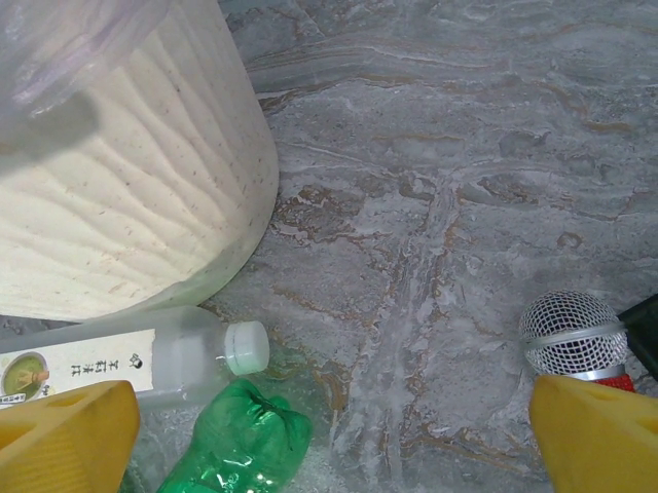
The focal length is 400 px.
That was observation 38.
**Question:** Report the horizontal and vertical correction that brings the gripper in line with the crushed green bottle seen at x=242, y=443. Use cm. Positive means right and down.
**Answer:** -4.5, 10.3

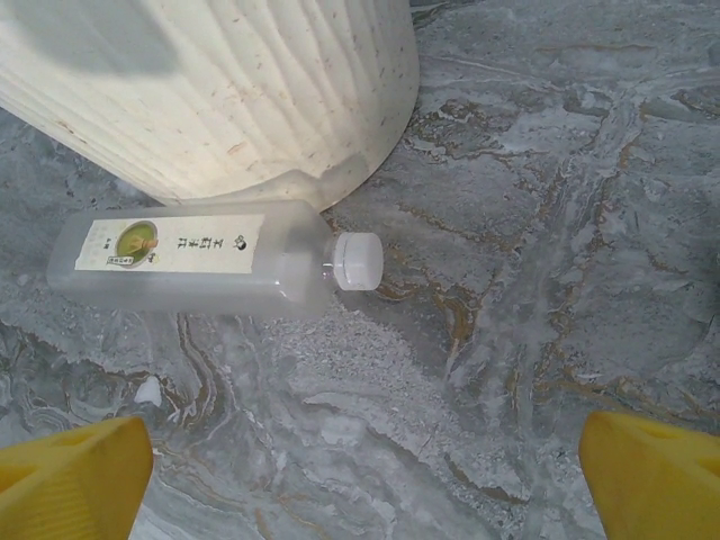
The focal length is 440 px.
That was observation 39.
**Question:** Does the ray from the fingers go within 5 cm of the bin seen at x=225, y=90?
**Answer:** no

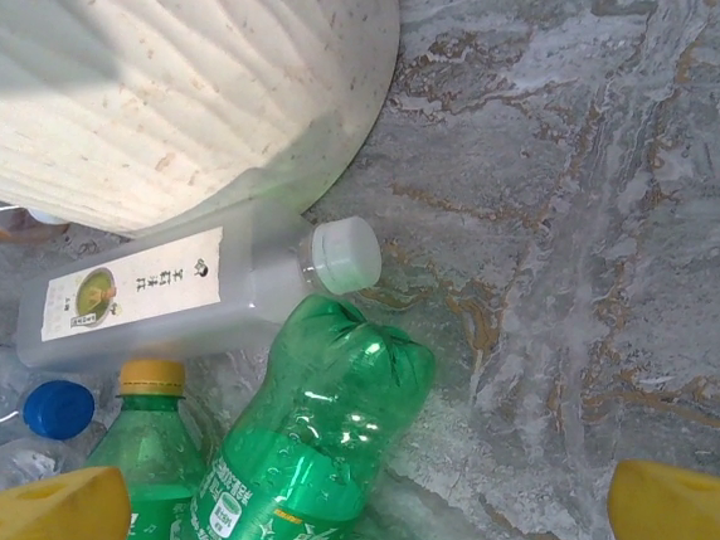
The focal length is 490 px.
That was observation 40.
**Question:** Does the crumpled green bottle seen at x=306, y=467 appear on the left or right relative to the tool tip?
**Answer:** left

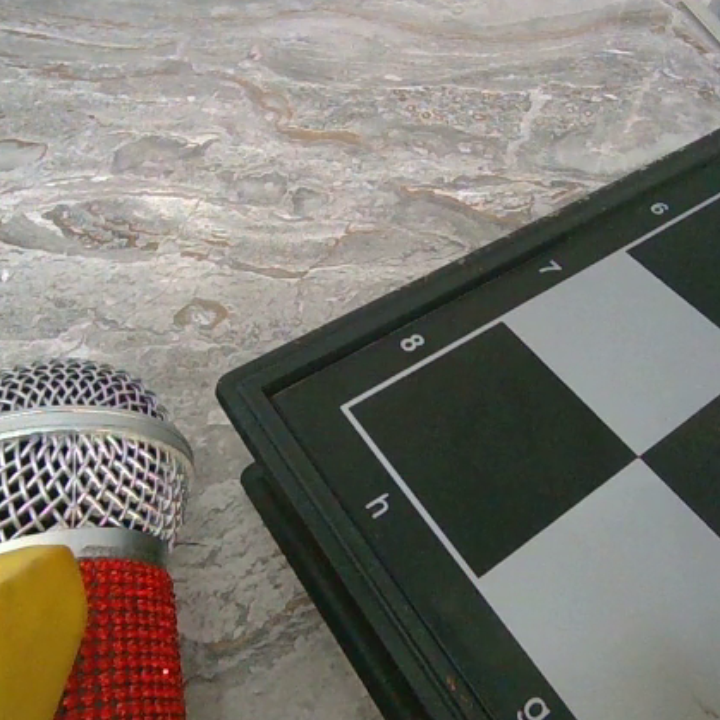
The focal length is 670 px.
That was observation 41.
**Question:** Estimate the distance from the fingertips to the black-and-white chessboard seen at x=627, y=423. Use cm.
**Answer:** 5.9

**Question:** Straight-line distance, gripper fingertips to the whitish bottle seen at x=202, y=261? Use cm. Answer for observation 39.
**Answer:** 16.3

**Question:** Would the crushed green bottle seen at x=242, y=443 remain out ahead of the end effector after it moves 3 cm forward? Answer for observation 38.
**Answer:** yes

